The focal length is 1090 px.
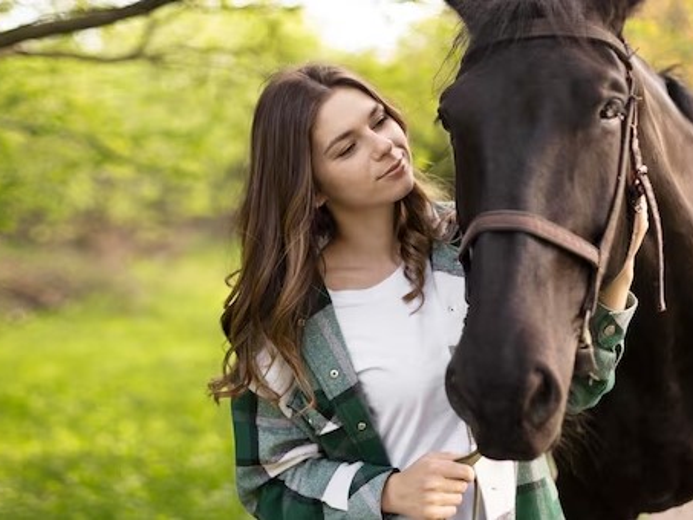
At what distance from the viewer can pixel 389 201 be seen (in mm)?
2426

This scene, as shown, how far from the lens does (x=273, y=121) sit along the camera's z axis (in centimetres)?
251

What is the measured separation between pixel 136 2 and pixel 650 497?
241 cm

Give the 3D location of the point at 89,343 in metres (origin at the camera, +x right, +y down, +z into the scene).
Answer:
(-3.64, 1.18, 15.34)

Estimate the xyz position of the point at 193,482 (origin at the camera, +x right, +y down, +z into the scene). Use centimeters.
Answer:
(-98, 143, 698)

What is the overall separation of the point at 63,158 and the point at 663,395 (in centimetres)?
601

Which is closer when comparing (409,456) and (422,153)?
(409,456)

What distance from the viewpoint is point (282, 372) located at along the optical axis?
2417mm

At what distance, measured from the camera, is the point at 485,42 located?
208 cm

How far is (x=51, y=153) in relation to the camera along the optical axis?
7.95m

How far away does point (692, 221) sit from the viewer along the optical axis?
8.24 feet

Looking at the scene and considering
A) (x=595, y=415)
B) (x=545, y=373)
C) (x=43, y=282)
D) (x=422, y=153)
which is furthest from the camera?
(x=43, y=282)

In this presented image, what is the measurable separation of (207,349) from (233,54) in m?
8.62

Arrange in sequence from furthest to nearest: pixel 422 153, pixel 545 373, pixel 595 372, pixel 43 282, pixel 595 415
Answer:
1. pixel 43 282
2. pixel 422 153
3. pixel 595 415
4. pixel 595 372
5. pixel 545 373

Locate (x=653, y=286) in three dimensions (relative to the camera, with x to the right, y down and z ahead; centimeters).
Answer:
(69, 6, 245)

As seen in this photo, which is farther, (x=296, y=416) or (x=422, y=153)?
(x=422, y=153)

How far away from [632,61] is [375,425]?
934 mm

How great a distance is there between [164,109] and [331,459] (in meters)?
9.92

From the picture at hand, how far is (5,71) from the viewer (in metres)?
6.48

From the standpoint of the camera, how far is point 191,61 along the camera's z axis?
21.0 ft

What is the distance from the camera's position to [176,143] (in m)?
8.33

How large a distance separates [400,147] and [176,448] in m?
6.19
